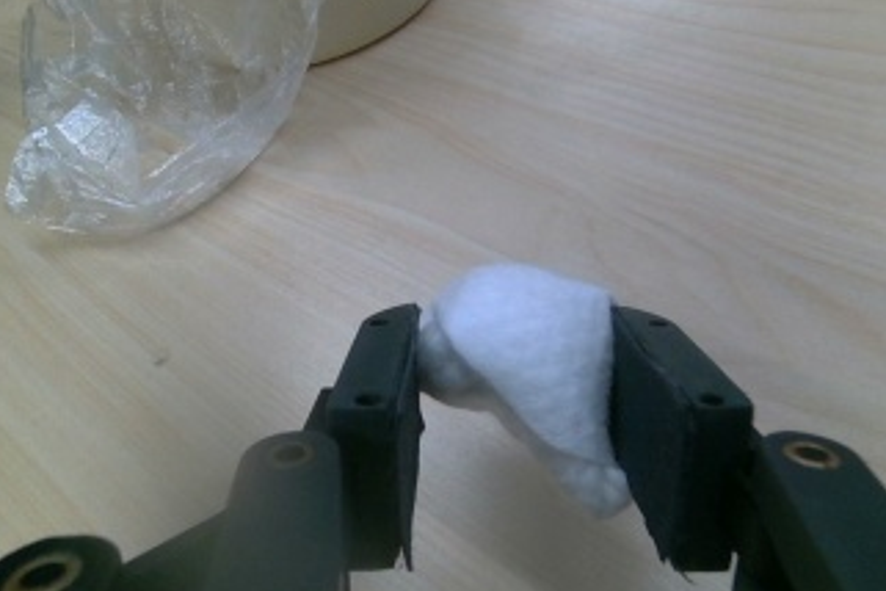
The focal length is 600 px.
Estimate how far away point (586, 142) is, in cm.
19.5
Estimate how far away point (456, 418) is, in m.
0.150
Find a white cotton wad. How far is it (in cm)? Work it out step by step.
Position in the image: (536, 360)
Opposite edges: (444, 401), (611, 384)
Size in the image = √((611 − 444)² + (401 − 384)²) = 168 px
Physical size ≈ 2.5 cm
Depth = focal length × physical size / size in the image = 600 × 2.5 / 168 = 8.9 cm
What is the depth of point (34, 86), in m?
0.219
